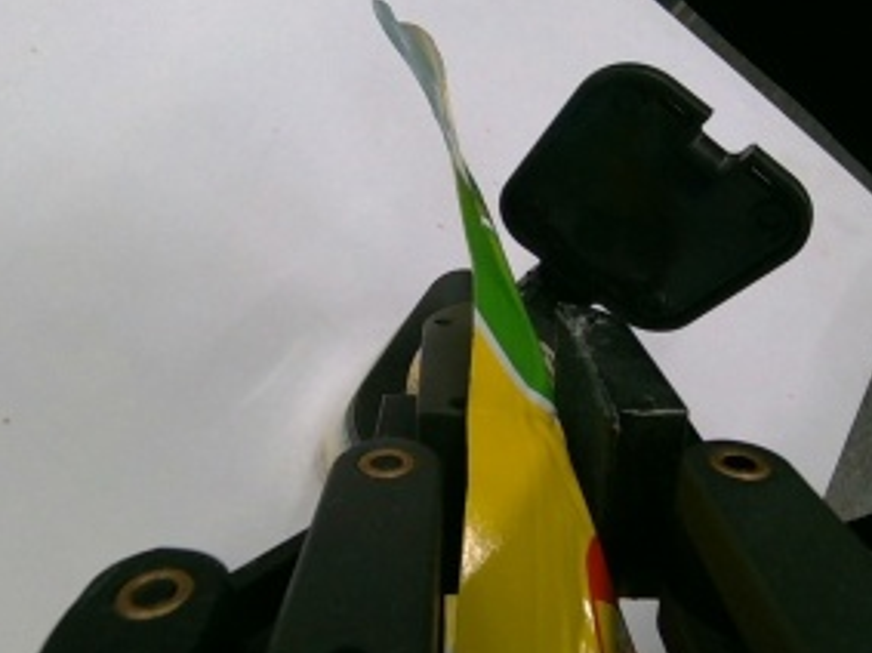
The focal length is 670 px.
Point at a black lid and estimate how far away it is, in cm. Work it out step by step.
Location: (654, 220)
Endpoints: (548, 130), (740, 284)
Apparent size = √((740 - 548)² + (284 - 130)²) = 246 px
True size ≈ 7.1 cm
Depth = focal length × true size / apparent size = 670 × 7.1 / 246 = 19.3 cm
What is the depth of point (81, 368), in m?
0.249
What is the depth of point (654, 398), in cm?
8.4
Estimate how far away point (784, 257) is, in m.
0.179
